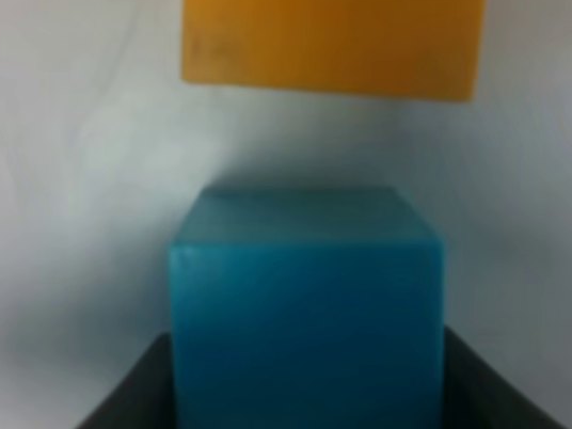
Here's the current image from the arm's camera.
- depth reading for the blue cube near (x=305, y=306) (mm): 95
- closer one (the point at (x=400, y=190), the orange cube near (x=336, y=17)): orange cube near (x=336, y=17)
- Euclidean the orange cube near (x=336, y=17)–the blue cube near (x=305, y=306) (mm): 43
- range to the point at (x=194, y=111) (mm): 119
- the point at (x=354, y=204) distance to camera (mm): 114
